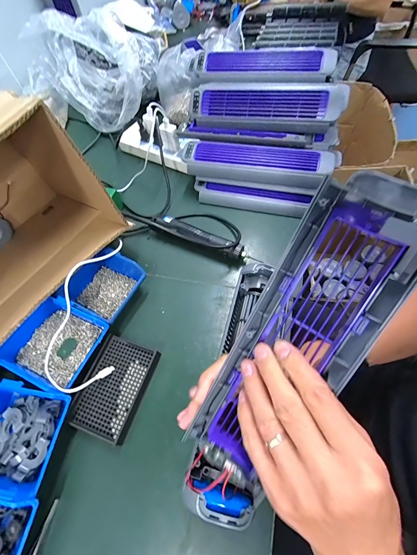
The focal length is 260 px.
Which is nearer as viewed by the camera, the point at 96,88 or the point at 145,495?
the point at 145,495

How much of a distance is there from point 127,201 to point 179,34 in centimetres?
95.0

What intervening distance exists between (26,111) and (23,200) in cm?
32.2

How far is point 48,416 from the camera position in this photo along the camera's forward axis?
0.38m

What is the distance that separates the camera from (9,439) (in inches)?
14.77

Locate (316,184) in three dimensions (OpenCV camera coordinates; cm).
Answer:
(21.2, -18.2, 51.7)

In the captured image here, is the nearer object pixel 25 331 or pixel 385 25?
pixel 25 331

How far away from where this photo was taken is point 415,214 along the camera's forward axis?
17.6 cm

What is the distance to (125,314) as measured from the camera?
47.3cm

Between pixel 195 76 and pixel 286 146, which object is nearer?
pixel 286 146

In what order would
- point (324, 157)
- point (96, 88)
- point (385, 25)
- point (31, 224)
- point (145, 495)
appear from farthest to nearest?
point (385, 25)
point (96, 88)
point (31, 224)
point (324, 157)
point (145, 495)

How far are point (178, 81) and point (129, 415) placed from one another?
0.83 metres

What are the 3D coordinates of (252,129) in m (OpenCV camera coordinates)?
(0.092, -0.311, 0.556)

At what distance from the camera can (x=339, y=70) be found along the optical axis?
1.25 m

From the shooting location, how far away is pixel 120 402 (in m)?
0.39

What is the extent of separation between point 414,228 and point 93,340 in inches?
17.38

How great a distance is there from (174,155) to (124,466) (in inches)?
24.61

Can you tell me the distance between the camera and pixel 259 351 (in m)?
0.22

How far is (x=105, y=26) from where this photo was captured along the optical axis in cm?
59.6

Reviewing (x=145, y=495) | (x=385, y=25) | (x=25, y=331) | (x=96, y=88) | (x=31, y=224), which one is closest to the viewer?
(x=145, y=495)

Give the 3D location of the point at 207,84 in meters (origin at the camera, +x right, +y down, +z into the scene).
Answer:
(-0.002, -0.431, 0.589)

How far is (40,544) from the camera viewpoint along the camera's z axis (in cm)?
33.0

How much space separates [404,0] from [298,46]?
142.8 centimetres
